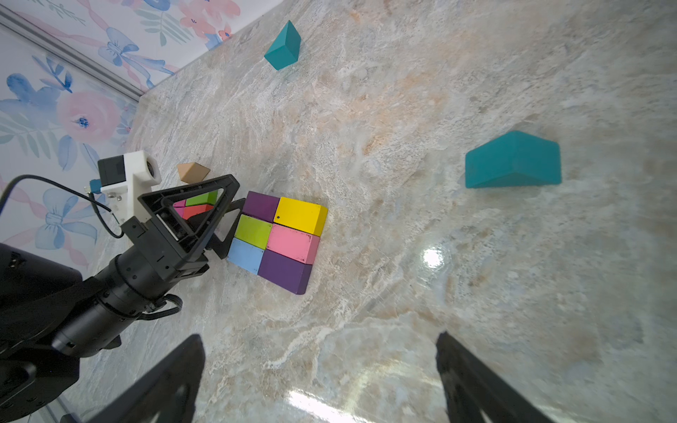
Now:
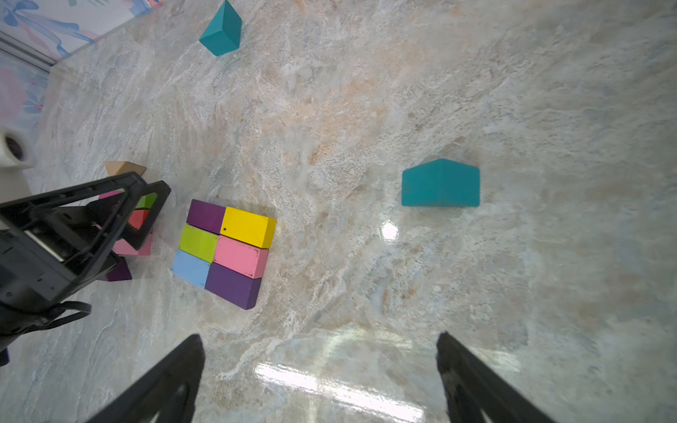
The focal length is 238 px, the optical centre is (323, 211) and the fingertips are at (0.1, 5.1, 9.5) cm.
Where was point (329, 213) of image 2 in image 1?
[384, 200]
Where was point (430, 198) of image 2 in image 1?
[501, 173]
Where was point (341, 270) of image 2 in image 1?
[397, 257]
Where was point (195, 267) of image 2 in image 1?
[249, 254]
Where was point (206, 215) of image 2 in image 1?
[261, 205]
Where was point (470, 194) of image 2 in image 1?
[549, 170]
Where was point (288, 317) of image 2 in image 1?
[339, 306]
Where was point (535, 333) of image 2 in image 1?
[653, 328]
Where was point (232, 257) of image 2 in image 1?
[285, 244]
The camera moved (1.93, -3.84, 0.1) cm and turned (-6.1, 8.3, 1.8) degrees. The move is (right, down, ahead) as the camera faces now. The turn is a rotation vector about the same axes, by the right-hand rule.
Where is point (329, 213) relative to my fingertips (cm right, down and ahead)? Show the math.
Match in image 1: (384, 200)
Lens distortion: small
Corrected for the turn = (384, 200) rotated by (6.1, -8.3, -1.8) degrees = (348, 174)
Parallax in y = 174 - 213 = -39 px
Pixels from centre = 174 - 211 = -37 px
Depth = (focal length · move down - pixels from centre · move ahead) / parallax = (238 · (-3.84) - (-37) · 0.1) / (-39) = (-913.92 - (-3.7)) / (-39) = -910.22 / (-39) = 23.3 cm
Right of the camera = (x - centre x) · depth / focal length = (329 - 323) · 23.3 / 238 = 0.6 cm
Down from the camera = (y - centre y) · depth / focal length = (213 - 211) · 23.3 / 238 = 0.2 cm
From the fingertips = (right, down, depth) - fingertips = (0.6, 0.2, 23.3) - (0.1, 5.1, 9.5) = (0.5, -4.9, 13.8) cm
Between the fingers? no
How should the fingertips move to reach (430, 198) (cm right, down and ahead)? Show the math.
Match in image 1: (501, 173)
Lens distortion: small
Corrected for the turn = (501, 173) rotated by (6.1, -8.3, -1.8) degrees = (454, 146)
Parallax in y = 146 - 198 = -52 px
Pixels from centre = 146 - 211 = -65 px
Depth = (focal length · move down - pixels from centre · move ahead) / parallax = (238 · (-3.84) - (-65) · 0.1) / (-52) = (-913.92 - (-6.5)) / (-52) = -907.42 / (-52) = 17.5 cm
Right of the camera = (x - centre x) · depth / focal length = (430 - 323) · 17.5 / 238 = 7.9 cm
Down from the camera = (y - centre y) · depth / focal length = (198 - 211) · 17.5 / 238 = -1.0 cm
From the fingertips = (right, down, depth) - fingertips = (7.9, -1.0, 17.5) - (0.1, 5.1, 9.5) = (7.8, -6.1, 8.0) cm
Between the fingers? no
